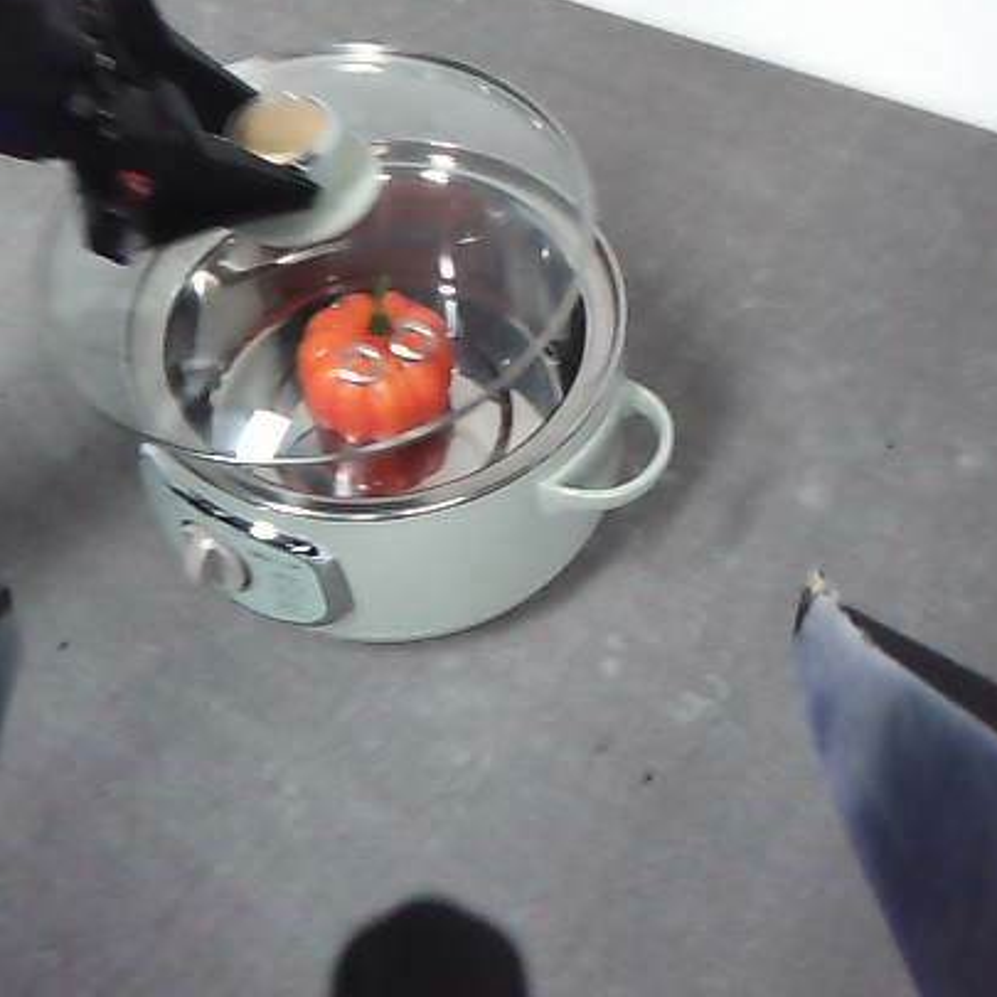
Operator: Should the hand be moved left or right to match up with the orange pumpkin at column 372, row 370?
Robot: From what I can see, left.
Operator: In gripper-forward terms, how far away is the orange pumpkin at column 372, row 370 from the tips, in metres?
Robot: Around 0.390 m to go.
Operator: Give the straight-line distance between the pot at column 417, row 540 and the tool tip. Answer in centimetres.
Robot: The gap is 33.6 cm.
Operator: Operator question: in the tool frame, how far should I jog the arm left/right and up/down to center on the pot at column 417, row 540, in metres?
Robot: It's 0.003 m right and 0.152 m down.
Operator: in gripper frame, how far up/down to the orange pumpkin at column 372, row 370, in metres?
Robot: You'd move 0.107 m down.
